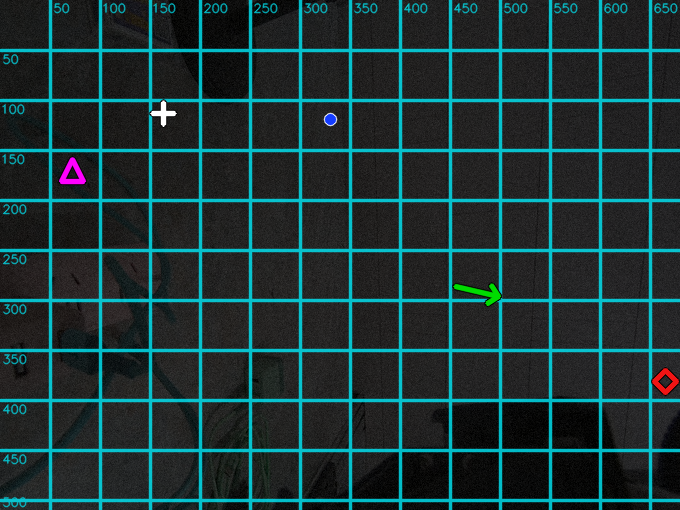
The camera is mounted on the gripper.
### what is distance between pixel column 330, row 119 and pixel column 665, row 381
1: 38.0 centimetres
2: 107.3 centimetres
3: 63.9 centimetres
3

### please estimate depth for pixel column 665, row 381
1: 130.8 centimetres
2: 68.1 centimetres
2

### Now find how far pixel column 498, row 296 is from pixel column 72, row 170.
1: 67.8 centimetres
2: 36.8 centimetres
1

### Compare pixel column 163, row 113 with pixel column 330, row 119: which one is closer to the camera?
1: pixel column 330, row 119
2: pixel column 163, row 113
2

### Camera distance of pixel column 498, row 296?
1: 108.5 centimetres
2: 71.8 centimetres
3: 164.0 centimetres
2

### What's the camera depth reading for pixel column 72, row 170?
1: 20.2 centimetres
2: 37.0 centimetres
1

